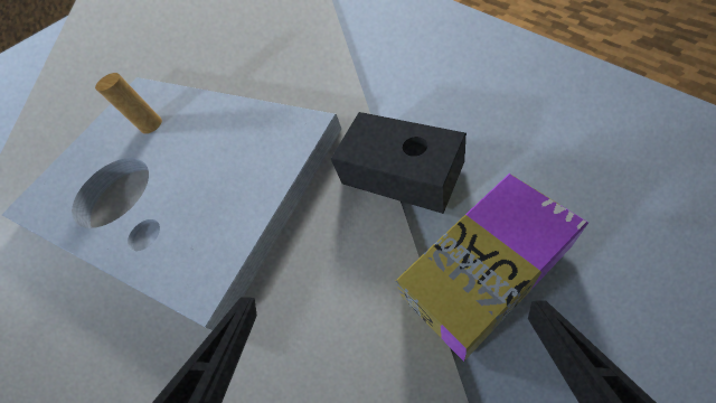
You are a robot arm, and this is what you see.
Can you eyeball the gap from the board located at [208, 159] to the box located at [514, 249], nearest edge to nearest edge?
8 centimetres
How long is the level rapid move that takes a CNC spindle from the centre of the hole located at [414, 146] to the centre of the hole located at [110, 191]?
20 centimetres
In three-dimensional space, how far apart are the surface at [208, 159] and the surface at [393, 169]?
12 centimetres
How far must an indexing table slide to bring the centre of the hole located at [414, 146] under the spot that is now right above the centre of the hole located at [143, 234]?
16 centimetres
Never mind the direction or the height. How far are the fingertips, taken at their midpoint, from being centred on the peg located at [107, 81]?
23 centimetres
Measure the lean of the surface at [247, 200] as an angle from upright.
90 degrees
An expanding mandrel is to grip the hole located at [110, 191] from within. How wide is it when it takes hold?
5 centimetres
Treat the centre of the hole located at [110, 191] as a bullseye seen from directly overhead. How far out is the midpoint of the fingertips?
20 centimetres
